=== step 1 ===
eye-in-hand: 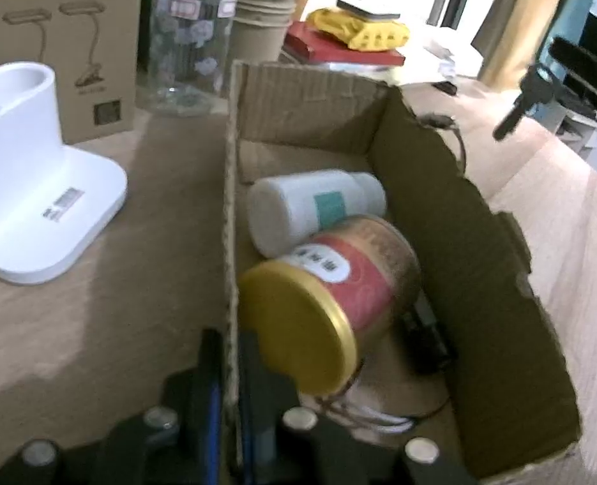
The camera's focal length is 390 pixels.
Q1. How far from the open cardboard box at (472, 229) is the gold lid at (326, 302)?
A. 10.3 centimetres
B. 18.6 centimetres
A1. A

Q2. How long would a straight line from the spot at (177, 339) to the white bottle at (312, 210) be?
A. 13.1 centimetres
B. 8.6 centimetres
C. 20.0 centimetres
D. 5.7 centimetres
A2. B

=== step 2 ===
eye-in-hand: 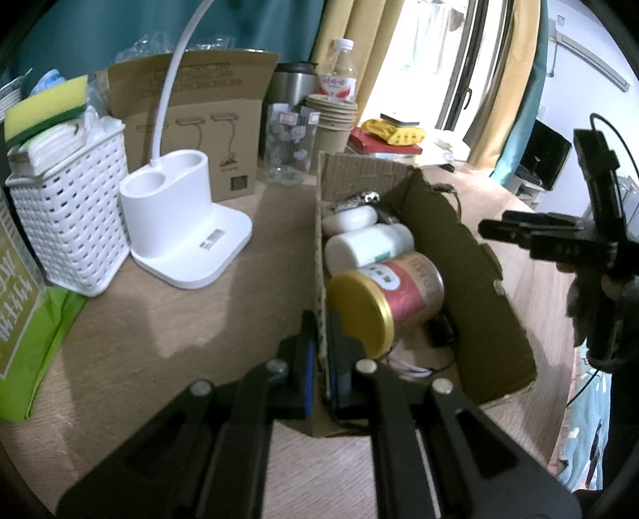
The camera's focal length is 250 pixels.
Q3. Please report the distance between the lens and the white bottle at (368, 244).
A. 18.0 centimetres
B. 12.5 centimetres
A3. A

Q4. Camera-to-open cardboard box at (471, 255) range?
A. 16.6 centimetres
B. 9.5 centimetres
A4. A

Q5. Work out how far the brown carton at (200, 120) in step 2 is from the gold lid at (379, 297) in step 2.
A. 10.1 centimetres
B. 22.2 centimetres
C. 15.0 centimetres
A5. B

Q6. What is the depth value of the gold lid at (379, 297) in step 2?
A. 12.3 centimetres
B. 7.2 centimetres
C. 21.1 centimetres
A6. A

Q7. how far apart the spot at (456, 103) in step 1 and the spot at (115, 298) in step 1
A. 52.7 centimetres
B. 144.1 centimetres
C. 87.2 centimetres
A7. A

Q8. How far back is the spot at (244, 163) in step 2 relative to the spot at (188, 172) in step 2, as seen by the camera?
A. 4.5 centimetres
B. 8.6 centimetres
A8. B

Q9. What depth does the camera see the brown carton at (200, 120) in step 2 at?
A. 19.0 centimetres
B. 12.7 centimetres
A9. A

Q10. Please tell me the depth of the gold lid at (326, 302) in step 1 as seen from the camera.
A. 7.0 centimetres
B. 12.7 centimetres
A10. B

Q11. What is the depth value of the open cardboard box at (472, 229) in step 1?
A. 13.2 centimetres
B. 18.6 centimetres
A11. B

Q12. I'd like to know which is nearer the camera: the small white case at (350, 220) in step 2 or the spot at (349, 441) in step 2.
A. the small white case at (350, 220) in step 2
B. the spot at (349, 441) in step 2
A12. B

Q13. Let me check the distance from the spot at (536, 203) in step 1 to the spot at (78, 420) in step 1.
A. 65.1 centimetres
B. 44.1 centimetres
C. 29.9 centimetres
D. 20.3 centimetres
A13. B

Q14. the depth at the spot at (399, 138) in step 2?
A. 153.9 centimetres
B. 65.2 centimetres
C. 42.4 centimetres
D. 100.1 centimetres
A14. C

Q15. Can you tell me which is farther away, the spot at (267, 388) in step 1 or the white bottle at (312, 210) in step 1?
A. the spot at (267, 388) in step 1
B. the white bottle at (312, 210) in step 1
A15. B

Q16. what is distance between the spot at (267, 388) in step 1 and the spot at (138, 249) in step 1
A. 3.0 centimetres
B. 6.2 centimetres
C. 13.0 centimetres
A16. C

